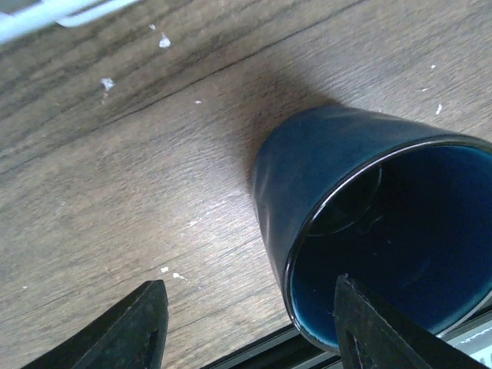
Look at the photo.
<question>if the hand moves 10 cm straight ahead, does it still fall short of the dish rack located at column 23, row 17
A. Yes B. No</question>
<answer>B</answer>
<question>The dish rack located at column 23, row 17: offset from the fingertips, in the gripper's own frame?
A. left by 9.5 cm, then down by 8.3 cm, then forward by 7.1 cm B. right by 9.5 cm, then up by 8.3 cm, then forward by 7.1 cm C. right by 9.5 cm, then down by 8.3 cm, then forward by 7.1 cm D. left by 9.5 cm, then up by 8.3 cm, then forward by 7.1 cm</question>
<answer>D</answer>
